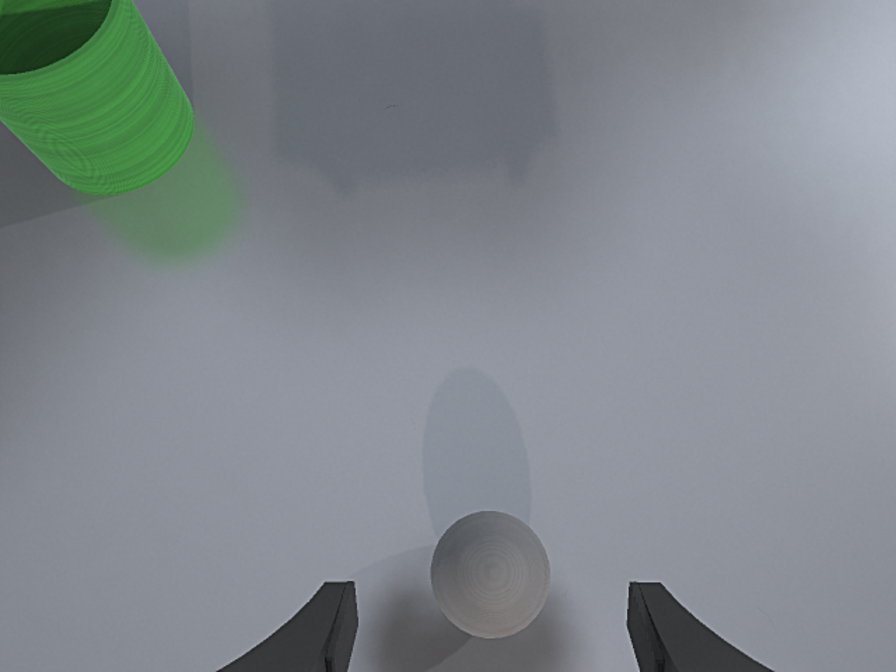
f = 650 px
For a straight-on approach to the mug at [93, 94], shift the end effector 16.0 cm left and 12.1 cm up.
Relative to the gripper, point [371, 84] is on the left.
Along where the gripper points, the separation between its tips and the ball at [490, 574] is 4.9 cm.
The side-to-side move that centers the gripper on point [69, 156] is 18.5 cm left.
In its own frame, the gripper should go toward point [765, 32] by 14.7 cm right and 15.5 cm up.
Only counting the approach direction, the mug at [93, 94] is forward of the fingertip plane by 14.4 cm.
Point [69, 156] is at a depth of 28.7 cm.
